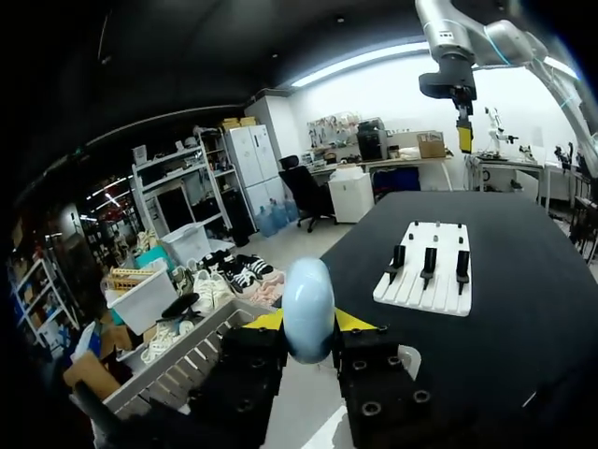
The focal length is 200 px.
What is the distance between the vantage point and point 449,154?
2.08 metres

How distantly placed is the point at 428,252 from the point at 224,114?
4.54m

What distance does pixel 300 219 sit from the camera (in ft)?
10.37

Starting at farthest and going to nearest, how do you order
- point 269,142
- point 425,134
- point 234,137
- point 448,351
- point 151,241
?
point 269,142, point 234,137, point 425,134, point 151,241, point 448,351

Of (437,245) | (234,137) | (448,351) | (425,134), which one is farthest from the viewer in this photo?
(234,137)

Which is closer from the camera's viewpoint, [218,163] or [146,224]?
[146,224]

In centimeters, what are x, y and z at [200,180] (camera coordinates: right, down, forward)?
(-193.9, -95.9, 291.8)

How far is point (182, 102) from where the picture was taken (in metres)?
2.30

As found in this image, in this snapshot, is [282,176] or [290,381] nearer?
[290,381]

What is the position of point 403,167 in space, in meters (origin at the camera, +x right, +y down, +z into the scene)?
(1.407, -1.054, 2.719)

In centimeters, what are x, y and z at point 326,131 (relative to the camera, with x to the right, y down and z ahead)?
(26.3, -198.7, 339.3)

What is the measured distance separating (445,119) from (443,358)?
327.0 centimetres

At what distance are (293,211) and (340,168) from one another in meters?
1.16

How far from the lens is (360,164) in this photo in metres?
2.71

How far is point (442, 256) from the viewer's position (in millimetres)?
320

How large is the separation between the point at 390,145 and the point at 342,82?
1.49 metres

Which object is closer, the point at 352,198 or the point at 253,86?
the point at 352,198

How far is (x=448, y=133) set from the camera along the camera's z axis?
216.6cm

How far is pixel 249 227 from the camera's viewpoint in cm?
327.9

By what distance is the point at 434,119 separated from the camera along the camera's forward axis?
218.7cm

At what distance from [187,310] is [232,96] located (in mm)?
3952

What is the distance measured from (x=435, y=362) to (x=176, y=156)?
3.24m

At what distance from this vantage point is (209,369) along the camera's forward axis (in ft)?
0.65
